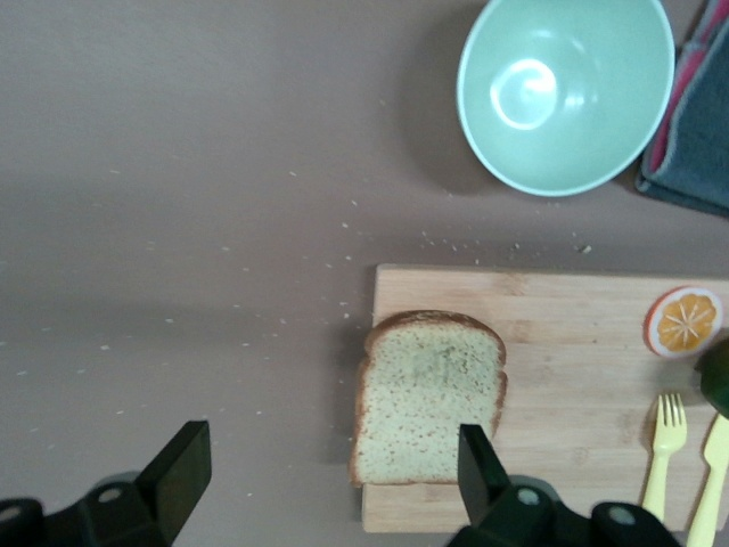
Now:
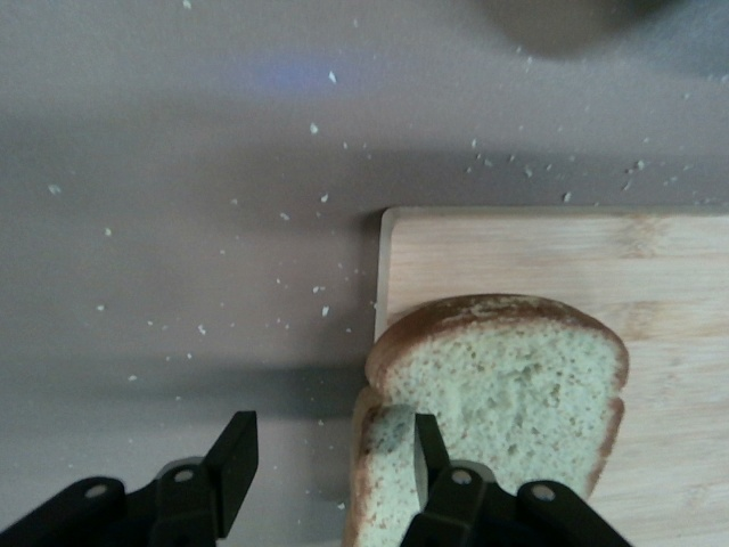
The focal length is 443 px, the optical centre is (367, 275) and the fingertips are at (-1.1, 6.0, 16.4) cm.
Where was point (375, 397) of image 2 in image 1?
[367, 357]
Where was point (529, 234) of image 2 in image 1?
[450, 279]
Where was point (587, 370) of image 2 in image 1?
[481, 353]
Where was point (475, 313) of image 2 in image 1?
[418, 317]
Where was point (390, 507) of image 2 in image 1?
[375, 425]
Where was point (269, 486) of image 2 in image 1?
[309, 419]
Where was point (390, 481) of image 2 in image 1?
[375, 408]
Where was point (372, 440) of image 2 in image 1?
[365, 381]
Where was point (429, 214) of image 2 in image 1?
[399, 267]
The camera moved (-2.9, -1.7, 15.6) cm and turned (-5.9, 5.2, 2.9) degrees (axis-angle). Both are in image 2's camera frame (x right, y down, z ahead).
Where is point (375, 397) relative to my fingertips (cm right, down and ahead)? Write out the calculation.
In image 1: (367, 357)
Lens distortion: small
Without the rotation = (367, 357) rotated by (5.9, -5.2, -2.9) degrees = (330, 312)
Parallax in y = 312 - 397 = -85 px
Pixels from centre = 312 - 275 = 37 px
Depth = (focal length * move down - pixels from centre * move ahead) / parallax = (443 * (-1.7) - 37 * 15.6) / (-85) = (-753.1 - 577.2) / (-85) = -1330.3 / (-85) = 15.7 cm
Right of the camera = (x - centre x) * depth / focal length = (375 - 367) * 15.7 / 443 = 0.3 cm
Down from the camera = (y - centre y) * depth / focal length = (397 - 275) * 15.7 / 443 = 4.3 cm
Offset = (right, down, depth) - fingertips = (0.3, 4.3, 15.7) - (-1.1, 6.0, 16.4) = (1.4, -1.7, -0.7) cm
Is that point where the fingertips would close? maybe
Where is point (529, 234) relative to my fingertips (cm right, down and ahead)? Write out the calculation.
In image 1: (450, 279)
Lens distortion: small
Without the rotation = (450, 279) rotated by (5.9, -5.2, -2.9) degrees = (408, 230)
Parallax in x = 408 - 529 = -121 px
Pixels from centre = 408 - 367 = 41 px
Depth = (focal length * move right - pixels from centre * move ahead) / parallax = (443 * (-2.9) - 41 * 15.6) / (-121) = (-1284.7 - 639.6) / (-121) = -1924.3 / (-121) = 15.9 cm
Right of the camera = (x - centre x) * depth / focal length = (529 - 367) * 15.9 / 443 = 5.8 cm
Down from the camera = (y - centre y) * depth / focal length = (234 - 275) * 15.9 / 443 = -1.5 cm
Offset = (right, down, depth) - fingertips = (5.8, -1.5, 15.9) - (-1.1, 6.0, 16.4) = (6.9, -7.5, -0.5) cm
Is that point where the fingertips would close? no
